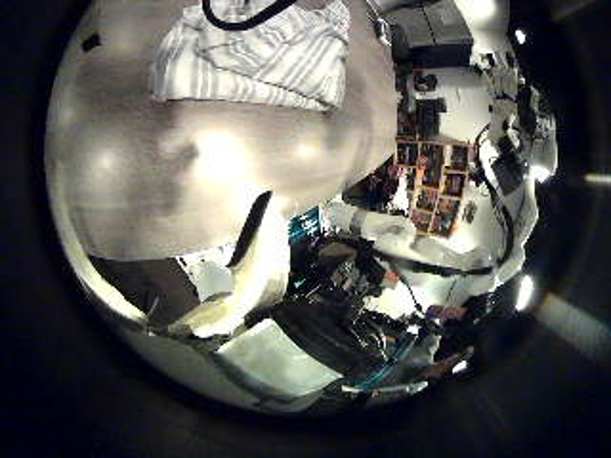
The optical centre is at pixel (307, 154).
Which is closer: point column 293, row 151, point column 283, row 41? point column 283, row 41
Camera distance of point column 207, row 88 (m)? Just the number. 0.156
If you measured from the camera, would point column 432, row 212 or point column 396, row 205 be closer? point column 396, row 205
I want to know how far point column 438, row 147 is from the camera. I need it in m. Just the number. 1.709
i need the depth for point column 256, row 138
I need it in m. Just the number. 0.251
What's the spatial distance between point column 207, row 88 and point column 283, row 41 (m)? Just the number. 0.144
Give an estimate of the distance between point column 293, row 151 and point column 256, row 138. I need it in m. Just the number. 0.086
